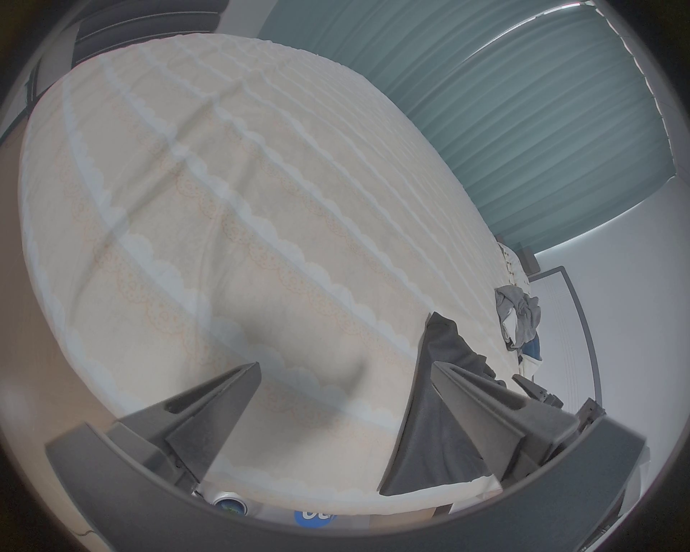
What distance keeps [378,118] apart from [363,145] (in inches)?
11.17

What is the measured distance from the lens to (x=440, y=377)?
81mm

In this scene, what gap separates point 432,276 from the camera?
276mm

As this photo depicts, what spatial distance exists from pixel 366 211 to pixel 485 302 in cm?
44.2

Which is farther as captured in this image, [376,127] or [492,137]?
[492,137]

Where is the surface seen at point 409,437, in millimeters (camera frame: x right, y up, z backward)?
(62, -151, -136)

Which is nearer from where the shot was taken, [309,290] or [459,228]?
[309,290]

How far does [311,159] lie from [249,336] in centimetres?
20.3

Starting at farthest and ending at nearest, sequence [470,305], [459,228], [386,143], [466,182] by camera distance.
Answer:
1. [466,182]
2. [459,228]
3. [386,143]
4. [470,305]

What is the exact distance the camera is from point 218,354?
93 millimetres

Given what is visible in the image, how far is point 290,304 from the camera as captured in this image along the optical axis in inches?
5.23

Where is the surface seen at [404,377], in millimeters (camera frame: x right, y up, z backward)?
(62, -104, -173)

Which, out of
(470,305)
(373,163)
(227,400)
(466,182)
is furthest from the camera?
(466,182)

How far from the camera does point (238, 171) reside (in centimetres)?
13.9

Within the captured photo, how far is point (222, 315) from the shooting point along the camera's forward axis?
102mm

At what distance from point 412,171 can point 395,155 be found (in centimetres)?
6.3

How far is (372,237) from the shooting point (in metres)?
0.22

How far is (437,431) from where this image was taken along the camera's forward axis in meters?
0.15

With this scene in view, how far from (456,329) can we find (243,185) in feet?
0.94

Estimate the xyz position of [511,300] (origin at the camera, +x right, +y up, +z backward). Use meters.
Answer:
(0.582, -0.083, -0.509)

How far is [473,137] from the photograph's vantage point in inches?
39.05

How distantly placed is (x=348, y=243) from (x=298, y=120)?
0.20 metres
